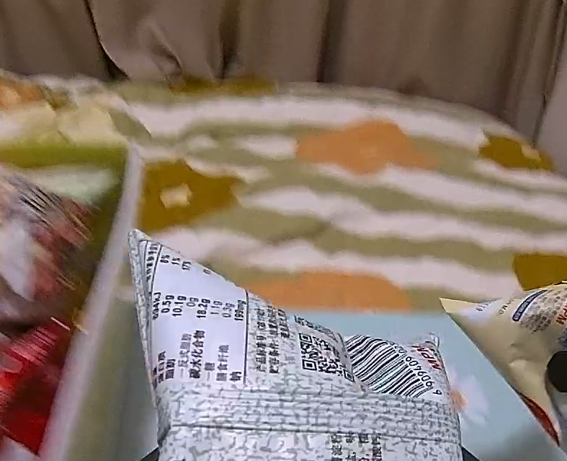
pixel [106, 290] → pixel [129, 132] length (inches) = 34.8
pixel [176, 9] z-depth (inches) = 50.2
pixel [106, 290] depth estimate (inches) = 10.0
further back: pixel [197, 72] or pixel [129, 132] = pixel [197, 72]
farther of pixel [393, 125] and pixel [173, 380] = pixel [393, 125]
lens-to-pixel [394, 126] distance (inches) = 44.7
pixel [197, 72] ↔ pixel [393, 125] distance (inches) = 21.2
